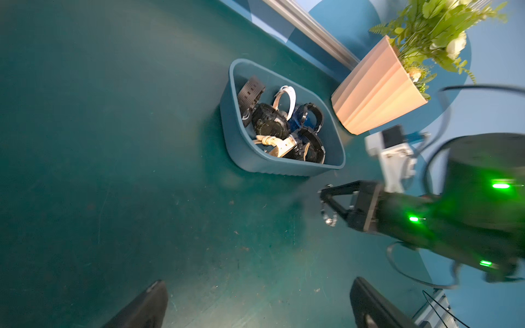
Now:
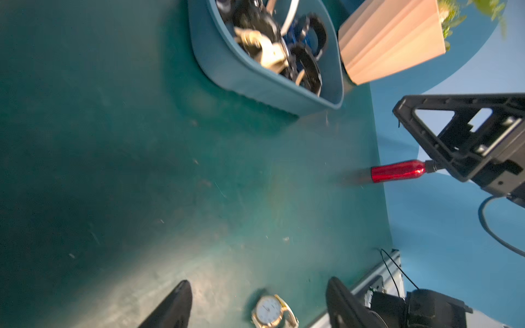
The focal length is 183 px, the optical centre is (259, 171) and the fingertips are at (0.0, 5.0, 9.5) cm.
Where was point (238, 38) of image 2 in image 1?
[258, 141]
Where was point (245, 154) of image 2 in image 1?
[271, 218]
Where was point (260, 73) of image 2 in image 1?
[277, 161]
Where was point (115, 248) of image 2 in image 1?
[188, 313]
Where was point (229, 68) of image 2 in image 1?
[252, 160]
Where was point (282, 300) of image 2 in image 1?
out of view
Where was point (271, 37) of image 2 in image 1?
[280, 129]
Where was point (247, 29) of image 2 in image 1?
[265, 135]
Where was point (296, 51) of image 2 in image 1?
[301, 131]
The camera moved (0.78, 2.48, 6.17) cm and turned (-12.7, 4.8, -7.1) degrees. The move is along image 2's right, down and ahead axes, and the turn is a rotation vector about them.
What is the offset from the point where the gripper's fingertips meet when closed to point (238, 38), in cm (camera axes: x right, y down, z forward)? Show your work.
In image 1: (258, 141)
Lens distortion: small, but non-square pixels can throw off triangulation
Estimated depth: about 17.6 cm
Right of the camera: about -2.1 cm
Down from the camera: about -12.0 cm
Offset = (right, down, depth) - fingertips = (-2.1, -12.0, 17.6) - (0.0, 5.0, 9.5) = (-2.1, -17.0, 8.1) cm
Would closing now pinch that exact spot? no
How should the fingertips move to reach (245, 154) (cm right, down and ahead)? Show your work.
In image 1: (271, 218)
Lens distortion: small, but non-square pixels can throw off triangulation
Estimated depth: about 23.1 cm
Right of the camera = (x - centre x) * depth / focal length = (245 - 259) * 23.1 / 183 = -1.8 cm
Down from the camera = (y - centre y) * depth / focal length = (154 - 171) * 23.1 / 183 = -2.1 cm
Offset = (right, down, depth) - fingertips = (-1.8, -2.1, 23.1) - (0.0, 5.0, 9.5) = (-1.8, -7.1, 13.6) cm
Would closing now pinch that exact spot? no
